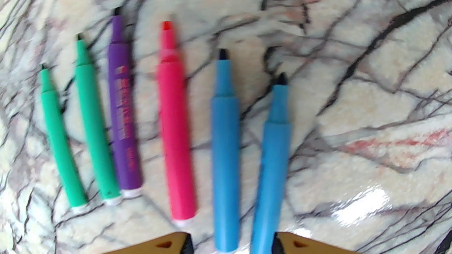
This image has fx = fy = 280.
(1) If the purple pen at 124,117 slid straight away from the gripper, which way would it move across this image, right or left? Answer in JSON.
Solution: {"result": "left"}
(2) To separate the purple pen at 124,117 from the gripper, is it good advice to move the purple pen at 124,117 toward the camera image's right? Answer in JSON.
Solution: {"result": "no"}
